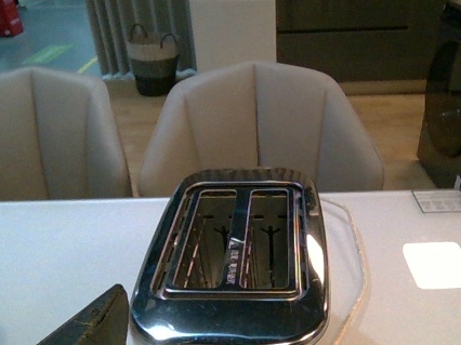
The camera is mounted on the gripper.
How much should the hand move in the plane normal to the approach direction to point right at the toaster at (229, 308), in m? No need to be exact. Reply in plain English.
The in-plane displacement from the gripper axis to the toaster at (229, 308) amounts to 0.04 m to the left and 0.15 m down.

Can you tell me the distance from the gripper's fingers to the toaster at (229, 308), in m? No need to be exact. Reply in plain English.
Straight-line range from the fingertips to the toaster at (229, 308): 0.22 m.

